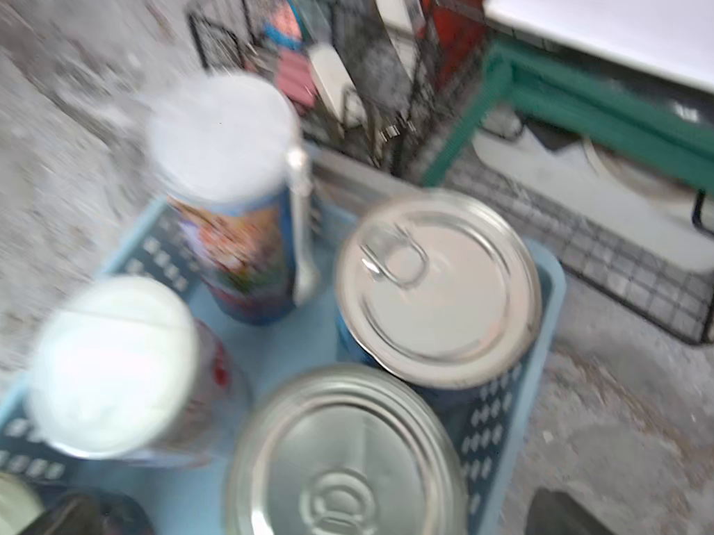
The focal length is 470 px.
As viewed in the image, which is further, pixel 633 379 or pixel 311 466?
pixel 633 379

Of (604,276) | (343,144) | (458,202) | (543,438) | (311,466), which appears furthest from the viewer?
(343,144)

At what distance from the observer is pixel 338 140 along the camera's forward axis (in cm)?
37.5

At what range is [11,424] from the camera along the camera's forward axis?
8.28 inches

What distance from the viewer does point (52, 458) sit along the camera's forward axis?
244mm

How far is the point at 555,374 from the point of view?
12.04 inches

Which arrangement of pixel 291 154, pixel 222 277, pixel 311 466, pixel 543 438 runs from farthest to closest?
pixel 543 438
pixel 222 277
pixel 291 154
pixel 311 466

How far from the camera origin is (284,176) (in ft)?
0.635

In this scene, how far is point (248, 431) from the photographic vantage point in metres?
0.171

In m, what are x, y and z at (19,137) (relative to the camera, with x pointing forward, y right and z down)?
(0.376, -0.292, -0.105)

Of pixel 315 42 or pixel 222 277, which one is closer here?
pixel 222 277

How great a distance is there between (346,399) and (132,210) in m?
0.259

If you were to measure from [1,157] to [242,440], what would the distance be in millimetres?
356

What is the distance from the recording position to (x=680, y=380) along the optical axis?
30.7 centimetres

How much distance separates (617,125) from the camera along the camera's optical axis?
0.252m

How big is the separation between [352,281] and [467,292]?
0.160 ft

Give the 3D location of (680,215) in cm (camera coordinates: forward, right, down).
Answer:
(28.4, 18.5, -2.9)

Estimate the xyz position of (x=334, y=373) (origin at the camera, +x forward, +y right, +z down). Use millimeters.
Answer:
(180, -10, 37)

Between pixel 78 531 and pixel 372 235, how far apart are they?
15.3cm

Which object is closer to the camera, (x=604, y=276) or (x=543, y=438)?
(x=543, y=438)

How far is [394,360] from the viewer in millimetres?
190

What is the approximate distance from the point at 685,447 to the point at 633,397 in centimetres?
3.4

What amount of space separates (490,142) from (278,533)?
25.8 cm
